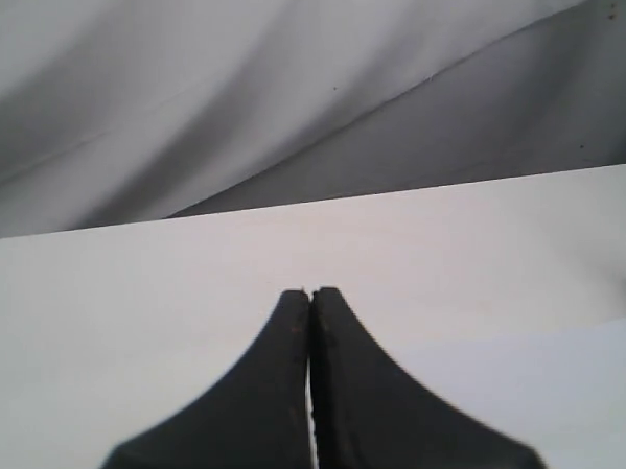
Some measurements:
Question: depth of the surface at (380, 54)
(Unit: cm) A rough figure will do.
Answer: 86 cm

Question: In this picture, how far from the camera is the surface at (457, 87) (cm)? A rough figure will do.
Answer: 93 cm

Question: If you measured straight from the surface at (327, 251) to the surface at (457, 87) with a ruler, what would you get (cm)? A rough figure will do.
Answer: 50 cm

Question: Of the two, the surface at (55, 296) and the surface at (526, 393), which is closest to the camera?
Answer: the surface at (526, 393)

